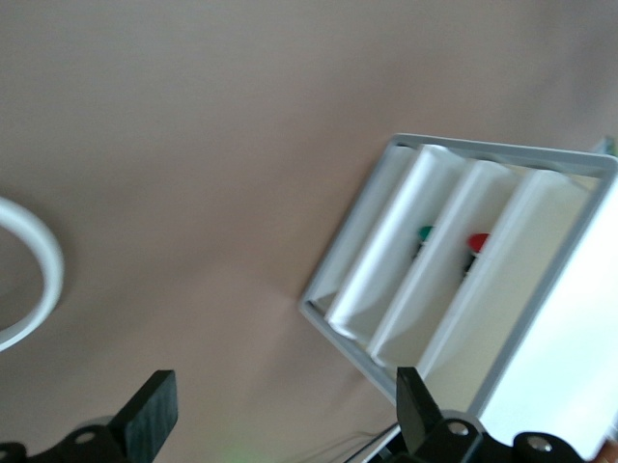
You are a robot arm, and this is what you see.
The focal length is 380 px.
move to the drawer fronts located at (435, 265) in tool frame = 5.8 inches right, 0.2 inches up, 10.2 inches forward
